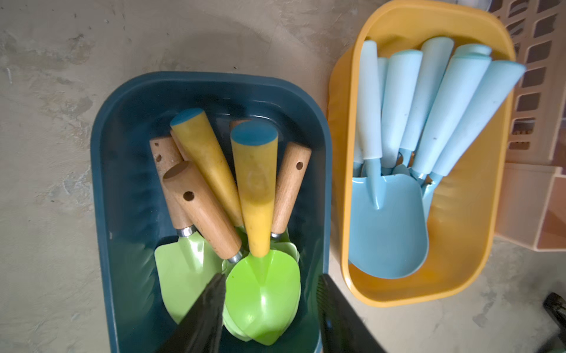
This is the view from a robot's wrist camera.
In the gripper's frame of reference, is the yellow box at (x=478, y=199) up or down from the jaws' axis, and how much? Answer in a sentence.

The gripper's vertical error to the yellow box at (x=478, y=199), expressed in its own frame, is 2.6 cm down.

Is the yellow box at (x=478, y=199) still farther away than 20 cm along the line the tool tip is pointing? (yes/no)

No.

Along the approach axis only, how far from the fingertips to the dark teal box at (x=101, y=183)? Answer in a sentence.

The along-axis distance from the fingertips to the dark teal box at (x=101, y=183) works out to 4.5 cm.

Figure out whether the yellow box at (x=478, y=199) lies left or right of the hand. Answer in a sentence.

Compared with the jaws, the yellow box at (x=478, y=199) is off to the right.

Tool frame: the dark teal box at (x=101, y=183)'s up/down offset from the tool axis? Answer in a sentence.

In tool coordinates, the vertical delta from the gripper's pointing axis to the dark teal box at (x=101, y=183) is 2.6 cm up.

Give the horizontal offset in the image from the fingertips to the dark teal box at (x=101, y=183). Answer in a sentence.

The side-to-side move that centers the gripper on the dark teal box at (x=101, y=183) is 10.9 cm left.

